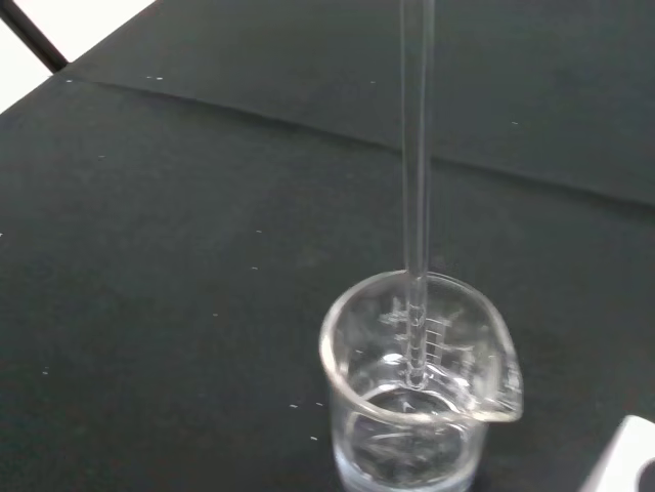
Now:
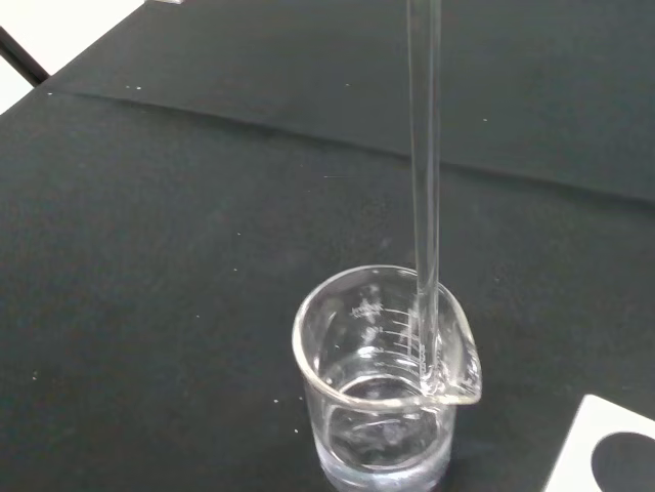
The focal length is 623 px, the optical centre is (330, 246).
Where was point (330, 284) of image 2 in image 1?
[362, 289]
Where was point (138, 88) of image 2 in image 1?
[159, 78]
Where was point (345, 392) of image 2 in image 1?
[370, 401]
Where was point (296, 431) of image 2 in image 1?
[313, 438]
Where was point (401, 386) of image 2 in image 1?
[429, 400]
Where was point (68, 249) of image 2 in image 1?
[83, 241]
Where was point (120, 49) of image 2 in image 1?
[141, 39]
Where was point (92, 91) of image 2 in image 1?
[112, 81]
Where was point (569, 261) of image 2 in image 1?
[600, 272]
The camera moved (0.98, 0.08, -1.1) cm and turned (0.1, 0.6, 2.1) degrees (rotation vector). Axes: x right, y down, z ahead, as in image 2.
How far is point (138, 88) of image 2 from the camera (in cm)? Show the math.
Match in image 1: (159, 78)
Lens distortion: small
Without the rotation = (159, 78) rotated by (-0.1, -0.6, -2.1) degrees = (146, 85)
Disparity in x = 146 - 138 = 8 px, too small to triangulate
Estimated depth ≈ 54.7 cm
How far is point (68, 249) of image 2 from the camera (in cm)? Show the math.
Match in image 1: (83, 241)
Lens distortion: small
Without the rotation = (83, 241) rotated by (-0.1, -0.6, -2.1) degrees = (75, 251)
Disparity in x = 75 - 68 = 7 px, too small to triangulate
Estimated depth ≈ 41.8 cm
